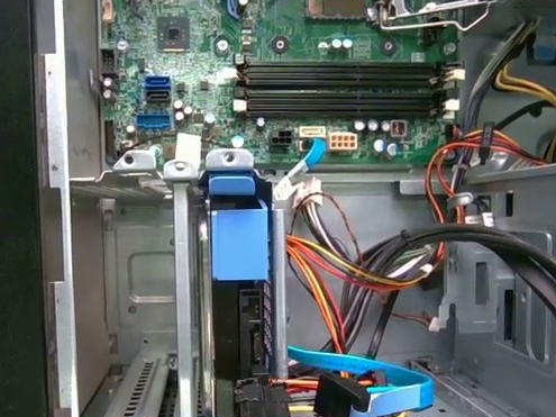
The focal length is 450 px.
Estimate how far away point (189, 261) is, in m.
0.17
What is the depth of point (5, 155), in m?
0.14
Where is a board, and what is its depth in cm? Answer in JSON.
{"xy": [137, 15], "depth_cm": 28.7}
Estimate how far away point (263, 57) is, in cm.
29.7
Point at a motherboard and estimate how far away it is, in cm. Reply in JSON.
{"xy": [264, 60], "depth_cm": 29.6}
